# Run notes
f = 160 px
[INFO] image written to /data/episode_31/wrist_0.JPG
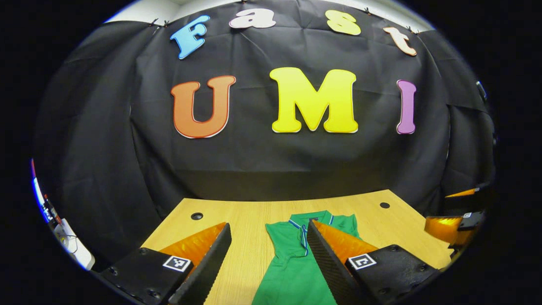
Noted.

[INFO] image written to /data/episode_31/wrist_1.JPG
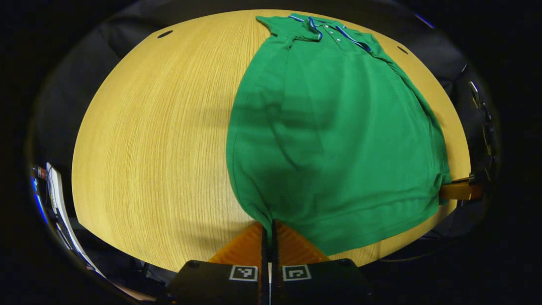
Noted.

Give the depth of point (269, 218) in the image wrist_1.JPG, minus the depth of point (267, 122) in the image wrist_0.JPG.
-44.8 centimetres.
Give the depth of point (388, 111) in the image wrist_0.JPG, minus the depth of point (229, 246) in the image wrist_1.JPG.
43.4 centimetres.
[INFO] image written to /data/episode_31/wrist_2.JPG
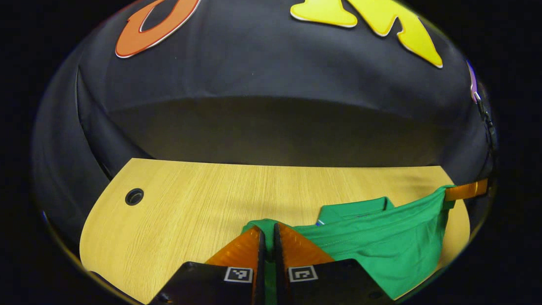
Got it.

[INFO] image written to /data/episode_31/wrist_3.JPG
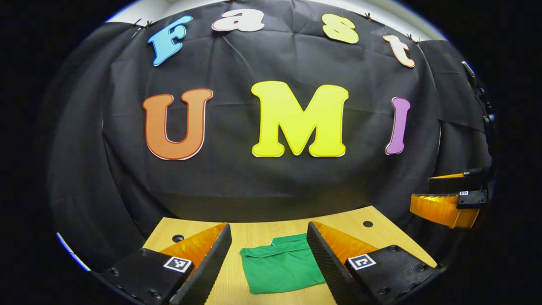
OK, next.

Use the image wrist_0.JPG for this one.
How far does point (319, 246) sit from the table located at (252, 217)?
49.1 centimetres.
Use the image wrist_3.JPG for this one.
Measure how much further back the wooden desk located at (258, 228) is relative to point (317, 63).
7.8 centimetres.
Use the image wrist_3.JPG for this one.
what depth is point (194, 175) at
51.7 centimetres.
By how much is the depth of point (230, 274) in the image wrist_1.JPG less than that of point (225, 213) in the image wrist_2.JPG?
16.3 centimetres.
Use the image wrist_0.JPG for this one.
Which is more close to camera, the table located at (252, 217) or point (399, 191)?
The table located at (252, 217).
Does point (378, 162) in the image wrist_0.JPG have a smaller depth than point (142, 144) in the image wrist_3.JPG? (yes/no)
No.
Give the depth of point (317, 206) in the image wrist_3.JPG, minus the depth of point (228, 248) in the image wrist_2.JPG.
51.0 centimetres.
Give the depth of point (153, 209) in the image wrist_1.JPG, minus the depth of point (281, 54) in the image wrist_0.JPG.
-39.9 centimetres.
